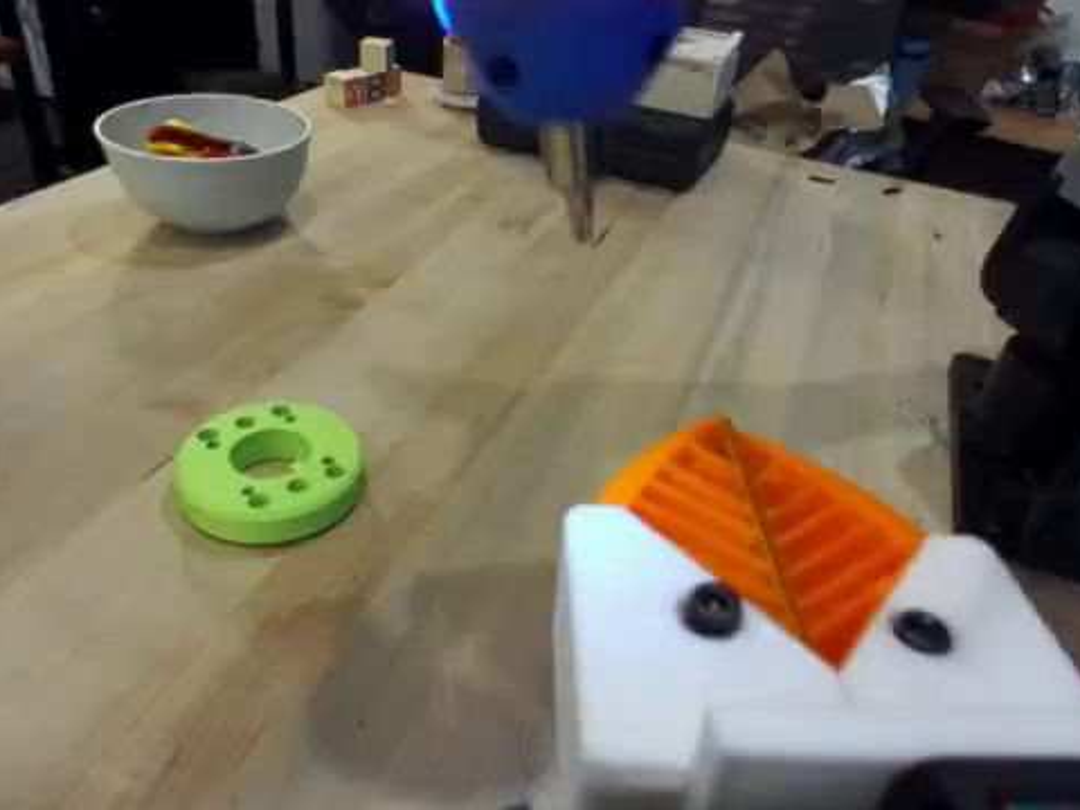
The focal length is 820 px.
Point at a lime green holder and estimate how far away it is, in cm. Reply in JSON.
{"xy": [271, 460], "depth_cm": 41.7}
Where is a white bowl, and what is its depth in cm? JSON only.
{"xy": [210, 194], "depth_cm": 57.2}
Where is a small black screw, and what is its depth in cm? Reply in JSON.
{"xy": [721, 626], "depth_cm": 10.8}
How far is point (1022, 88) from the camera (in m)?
1.430
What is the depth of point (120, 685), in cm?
31.2
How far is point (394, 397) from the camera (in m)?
0.478
